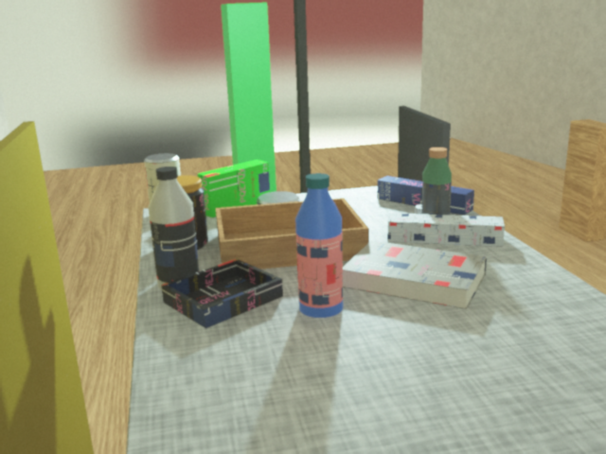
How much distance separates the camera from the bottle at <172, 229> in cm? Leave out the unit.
88.4
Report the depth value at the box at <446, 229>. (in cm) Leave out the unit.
105.0
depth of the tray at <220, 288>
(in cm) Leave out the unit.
91.5
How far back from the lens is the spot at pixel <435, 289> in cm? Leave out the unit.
84.8
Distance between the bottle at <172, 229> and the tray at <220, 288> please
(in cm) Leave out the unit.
11.2
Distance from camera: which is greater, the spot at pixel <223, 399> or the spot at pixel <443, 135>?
spot at pixel <443, 135>
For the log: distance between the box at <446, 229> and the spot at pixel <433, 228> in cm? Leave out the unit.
2.2
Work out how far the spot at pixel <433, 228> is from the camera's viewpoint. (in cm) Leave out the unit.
105.4
